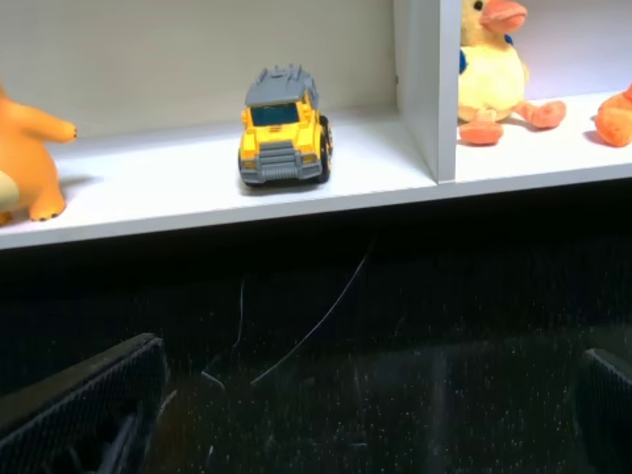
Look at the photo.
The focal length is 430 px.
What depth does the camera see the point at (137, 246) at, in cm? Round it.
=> 46 centimeters
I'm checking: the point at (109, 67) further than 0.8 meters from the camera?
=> Nope
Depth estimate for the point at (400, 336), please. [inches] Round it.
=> 12 inches
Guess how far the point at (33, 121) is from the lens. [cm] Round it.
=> 31 centimeters
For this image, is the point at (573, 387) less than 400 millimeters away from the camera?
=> Yep
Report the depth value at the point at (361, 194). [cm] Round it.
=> 30 centimeters
